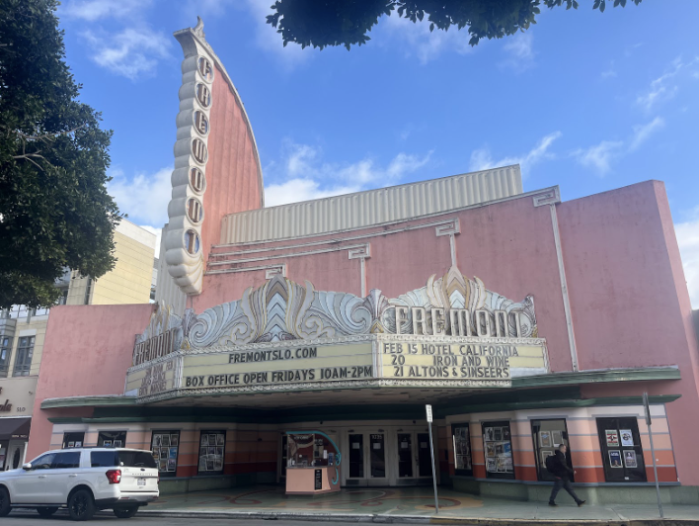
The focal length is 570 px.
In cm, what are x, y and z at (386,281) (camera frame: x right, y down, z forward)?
(128, 63, 1958)

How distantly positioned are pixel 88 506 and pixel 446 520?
26.5ft

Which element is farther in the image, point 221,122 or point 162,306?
point 221,122

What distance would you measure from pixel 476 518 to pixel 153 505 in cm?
896

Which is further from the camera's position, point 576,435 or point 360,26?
point 576,435

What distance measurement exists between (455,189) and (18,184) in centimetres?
1414

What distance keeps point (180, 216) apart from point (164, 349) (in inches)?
222

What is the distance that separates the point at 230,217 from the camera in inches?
926

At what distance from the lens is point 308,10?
8289 millimetres

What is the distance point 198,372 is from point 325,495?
5.78 metres

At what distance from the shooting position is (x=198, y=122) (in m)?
21.2

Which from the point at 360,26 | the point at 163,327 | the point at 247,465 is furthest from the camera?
the point at 247,465

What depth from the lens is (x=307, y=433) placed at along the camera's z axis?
58.4ft

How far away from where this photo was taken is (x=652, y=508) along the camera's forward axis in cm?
1285

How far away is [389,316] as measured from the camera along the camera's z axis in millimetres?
13938

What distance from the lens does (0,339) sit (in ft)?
100

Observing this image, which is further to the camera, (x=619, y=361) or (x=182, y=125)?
(x=182, y=125)

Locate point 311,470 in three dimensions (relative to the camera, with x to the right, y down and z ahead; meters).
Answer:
(-1.15, 6.26, 17.12)

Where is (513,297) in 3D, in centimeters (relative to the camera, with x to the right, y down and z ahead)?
(495, 103, 1705)

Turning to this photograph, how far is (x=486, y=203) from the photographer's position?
60.1ft

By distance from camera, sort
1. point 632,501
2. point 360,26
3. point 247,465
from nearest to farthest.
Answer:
point 360,26, point 632,501, point 247,465

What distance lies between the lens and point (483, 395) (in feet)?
52.7

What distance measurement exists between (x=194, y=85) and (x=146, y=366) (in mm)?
10424
